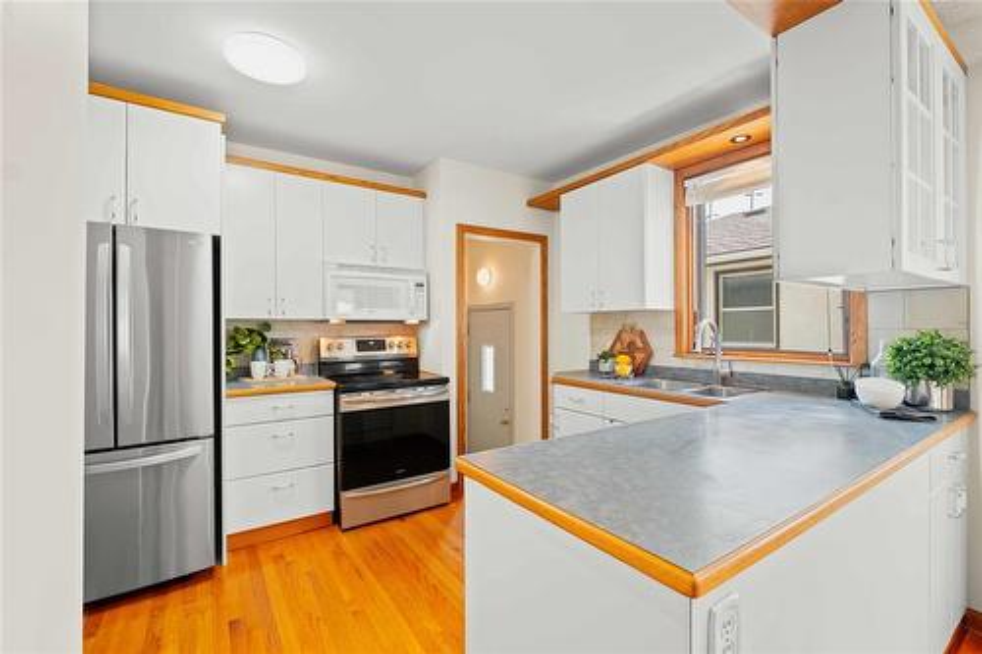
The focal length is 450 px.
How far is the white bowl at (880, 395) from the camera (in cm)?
179.3
